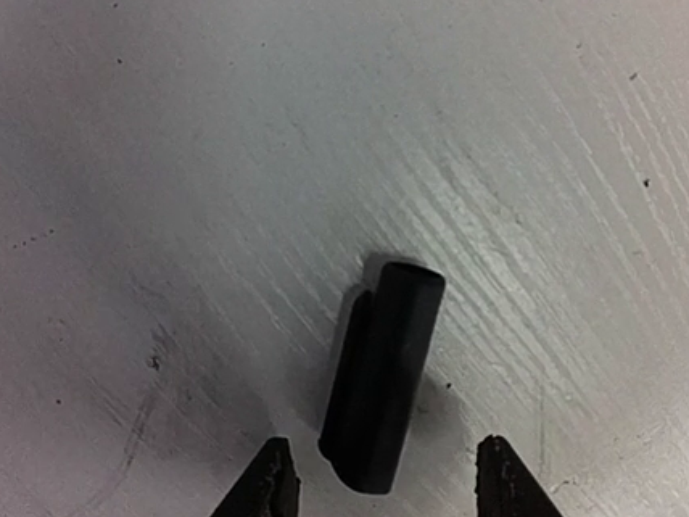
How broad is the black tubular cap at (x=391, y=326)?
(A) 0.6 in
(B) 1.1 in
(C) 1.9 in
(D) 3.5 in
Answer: (A) 0.6 in
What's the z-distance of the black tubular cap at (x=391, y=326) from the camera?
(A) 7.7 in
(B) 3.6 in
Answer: (B) 3.6 in
